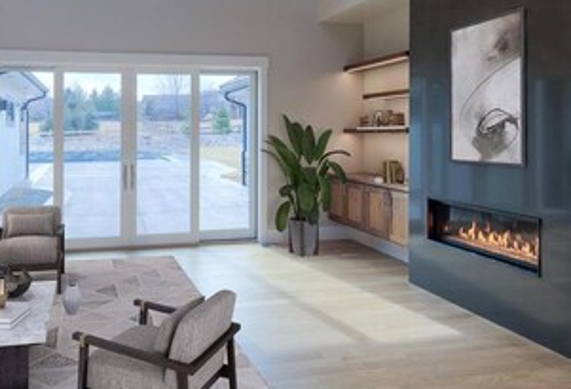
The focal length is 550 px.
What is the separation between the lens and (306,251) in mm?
7319

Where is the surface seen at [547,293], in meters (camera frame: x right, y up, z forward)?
(1.84, -0.71, 4.42)

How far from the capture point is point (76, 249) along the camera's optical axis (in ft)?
23.3

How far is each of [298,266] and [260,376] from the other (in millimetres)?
3156

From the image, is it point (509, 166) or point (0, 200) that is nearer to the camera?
point (509, 166)

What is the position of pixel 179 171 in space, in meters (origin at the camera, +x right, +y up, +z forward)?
(-1.52, 0.32, 7.59)

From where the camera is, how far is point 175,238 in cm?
764

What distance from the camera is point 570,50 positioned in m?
4.13

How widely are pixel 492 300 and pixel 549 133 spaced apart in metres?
1.45

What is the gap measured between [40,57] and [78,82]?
57cm

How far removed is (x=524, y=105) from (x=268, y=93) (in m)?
3.91

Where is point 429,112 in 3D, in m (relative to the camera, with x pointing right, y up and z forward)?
(1.34, 0.79, 5.67)

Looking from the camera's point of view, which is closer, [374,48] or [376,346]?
[376,346]

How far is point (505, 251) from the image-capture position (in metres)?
4.95

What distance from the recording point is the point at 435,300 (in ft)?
18.0

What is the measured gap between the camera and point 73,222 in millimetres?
7074

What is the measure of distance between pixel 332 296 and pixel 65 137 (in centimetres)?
402

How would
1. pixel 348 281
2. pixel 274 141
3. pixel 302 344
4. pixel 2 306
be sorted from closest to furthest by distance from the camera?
pixel 2 306 → pixel 302 344 → pixel 348 281 → pixel 274 141

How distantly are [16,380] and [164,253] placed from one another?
4122 millimetres

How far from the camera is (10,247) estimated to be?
16.2ft

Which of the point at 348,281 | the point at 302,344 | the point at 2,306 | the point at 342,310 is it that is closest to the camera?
the point at 2,306

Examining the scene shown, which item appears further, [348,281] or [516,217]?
[348,281]

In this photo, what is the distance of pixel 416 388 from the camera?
354 cm
